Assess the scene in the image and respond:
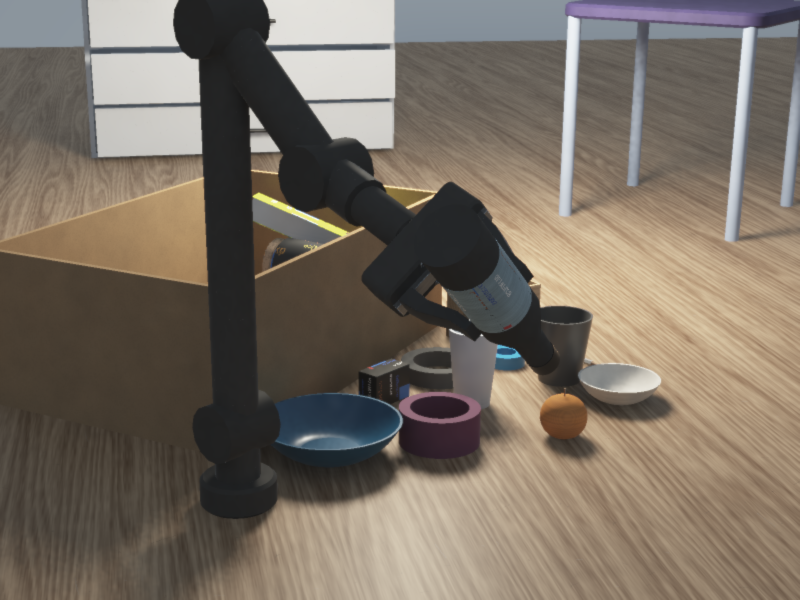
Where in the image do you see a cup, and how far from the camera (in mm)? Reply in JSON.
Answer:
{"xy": [567, 340], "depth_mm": 1765}

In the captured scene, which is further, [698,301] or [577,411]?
[698,301]

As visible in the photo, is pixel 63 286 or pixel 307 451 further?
pixel 63 286

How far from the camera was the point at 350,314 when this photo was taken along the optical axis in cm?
176.7

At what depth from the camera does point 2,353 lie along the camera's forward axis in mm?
1686

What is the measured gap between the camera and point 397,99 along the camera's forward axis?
4412 millimetres

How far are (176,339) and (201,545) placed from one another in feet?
0.977

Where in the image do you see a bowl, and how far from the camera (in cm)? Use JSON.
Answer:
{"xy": [335, 428], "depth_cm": 162.3}

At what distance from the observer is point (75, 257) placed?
5.972 feet

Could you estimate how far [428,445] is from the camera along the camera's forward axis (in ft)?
5.104

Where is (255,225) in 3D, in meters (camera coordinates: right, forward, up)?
(-0.250, 2.168, 0.129)

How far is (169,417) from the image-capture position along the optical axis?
1580 millimetres

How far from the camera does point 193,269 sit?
6.854ft

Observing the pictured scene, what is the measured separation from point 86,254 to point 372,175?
702mm

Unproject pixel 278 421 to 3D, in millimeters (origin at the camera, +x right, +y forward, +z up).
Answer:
(-137, 1414, -137)

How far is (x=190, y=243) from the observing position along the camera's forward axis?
2.071 m

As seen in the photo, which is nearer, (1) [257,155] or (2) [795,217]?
(2) [795,217]

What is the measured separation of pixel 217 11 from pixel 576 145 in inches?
97.08

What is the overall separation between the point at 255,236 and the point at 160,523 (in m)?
0.861
